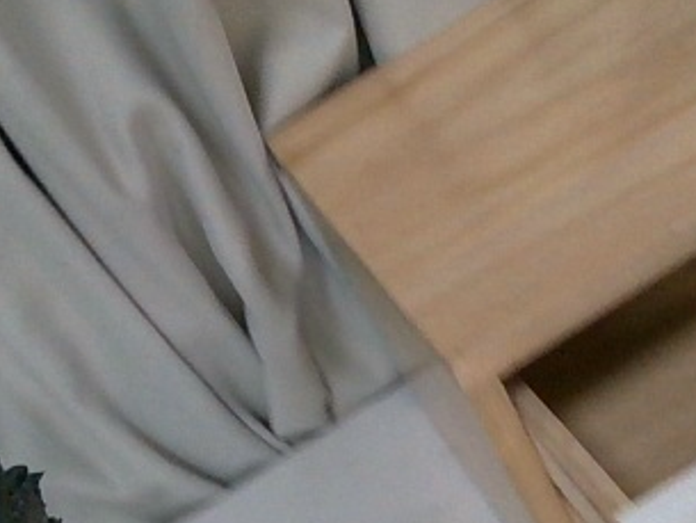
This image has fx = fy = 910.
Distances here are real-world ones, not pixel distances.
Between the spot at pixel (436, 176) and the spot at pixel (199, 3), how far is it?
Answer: roughly 15.5 centimeters
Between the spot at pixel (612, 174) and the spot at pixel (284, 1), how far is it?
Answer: roughly 23.0 centimeters
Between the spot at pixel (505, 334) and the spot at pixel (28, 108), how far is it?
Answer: roughly 27.7 centimeters
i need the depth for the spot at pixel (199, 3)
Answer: roughly 44.4 centimeters
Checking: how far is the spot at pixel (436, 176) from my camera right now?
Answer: roughly 37.5 centimeters
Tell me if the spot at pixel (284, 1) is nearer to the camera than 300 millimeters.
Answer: no
